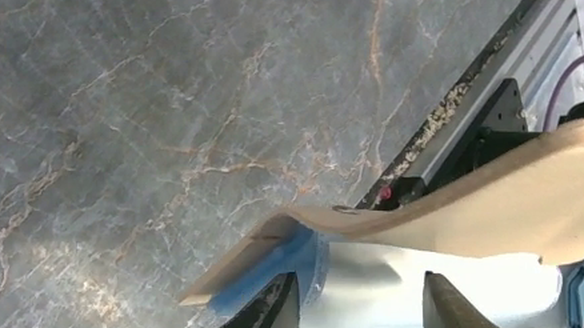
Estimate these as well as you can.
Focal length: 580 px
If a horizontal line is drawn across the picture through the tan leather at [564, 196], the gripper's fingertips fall below it.
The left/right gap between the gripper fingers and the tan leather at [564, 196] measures 1.6 in to the right.
